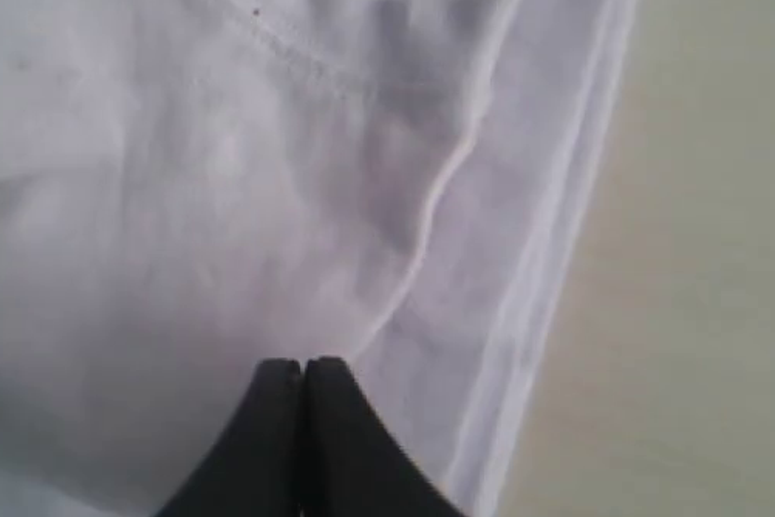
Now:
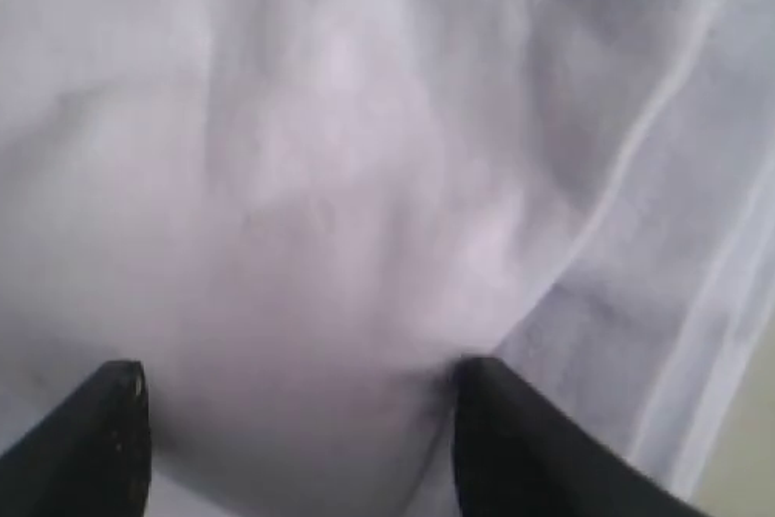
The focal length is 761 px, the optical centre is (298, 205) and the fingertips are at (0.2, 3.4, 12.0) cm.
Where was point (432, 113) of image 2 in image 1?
[296, 190]
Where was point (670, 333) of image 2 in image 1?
[475, 360]
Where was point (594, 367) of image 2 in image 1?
[426, 392]
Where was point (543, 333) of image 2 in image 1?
[387, 367]
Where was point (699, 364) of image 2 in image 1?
[498, 387]
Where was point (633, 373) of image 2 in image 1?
[452, 395]
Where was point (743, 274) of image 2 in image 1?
[522, 315]
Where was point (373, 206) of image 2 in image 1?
[250, 264]
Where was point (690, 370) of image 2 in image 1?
[492, 391]
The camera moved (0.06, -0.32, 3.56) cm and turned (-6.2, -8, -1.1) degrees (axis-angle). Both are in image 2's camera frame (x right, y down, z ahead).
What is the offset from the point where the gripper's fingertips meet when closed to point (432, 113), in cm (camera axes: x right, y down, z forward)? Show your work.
Same point in image 1: (296, 190)
Lens distortion: small
Corrected for the turn = (296, 190) rotated by (6.2, 8, 1.1) degrees = (405, 107)
Disparity in x = 405 − 432 = -27 px
Pixels from centre = 405 − 298 = 107 px
Depth = (focal length × move right − pixels from centre × move ahead) / disparity = (761 × 0.06 − 107 × 3.56) / (-27) = (45.66 − 380.92) / (-27) = -335.26 / (-27) = 12.4 cm
Right of the camera = (x − centre x) × depth / focal length = (432 − 298) × 12.4 / 761 = 2.2 cm
Down from the camera = (y − centre y) × depth / focal length = (113 − 205) × 12.4 / 761 = -1.5 cm
From the fingertips = (right, down, depth) − fingertips = (2.2, -1.5, 12.4) − (0.2, 3.4, 12.0) = (2.0, -4.9, 0.4) cm
Would the fingertips close on that exact spot? no
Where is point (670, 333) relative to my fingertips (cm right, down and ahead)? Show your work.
Same point in image 1: (475, 360)
Lens distortion: small
Corrected for the turn = (475, 360) rotated by (6.2, 8, 1.1) degrees = (585, 285)
Disparity in x = 585 − 670 = -85 px
Pixels from centre = 585 − 298 = 287 px
Depth = (focal length × move right − pixels from centre × move ahead) / disparity = (761 × 0.06 − 287 × 3.56) / (-85) = (45.66 − 1021.72) / (-85) = -976.06 / (-85) = 11.5 cm
Right of the camera = (x − centre x) × depth / focal length = (670 − 298) × 11.5 / 761 = 5.6 cm
Down from the camera = (y − centre y) × depth / focal length = (333 − 205) × 11.5 / 761 = 1.9 cm
From the fingertips = (right, down, depth) − fingertips = (5.6, 1.9, 11.5) − (0.2, 3.4, 12.0) = (5.4, -1.5, -0.5) cm
Would the fingertips close on that exact spot? no
